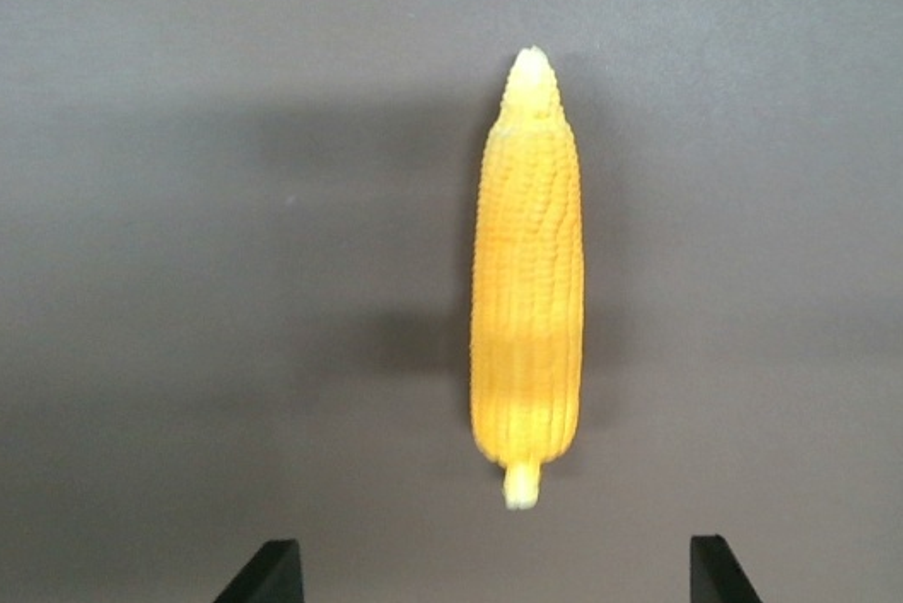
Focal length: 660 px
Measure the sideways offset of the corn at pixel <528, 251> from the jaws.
right by 6 mm

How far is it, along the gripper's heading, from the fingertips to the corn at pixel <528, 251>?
111 mm

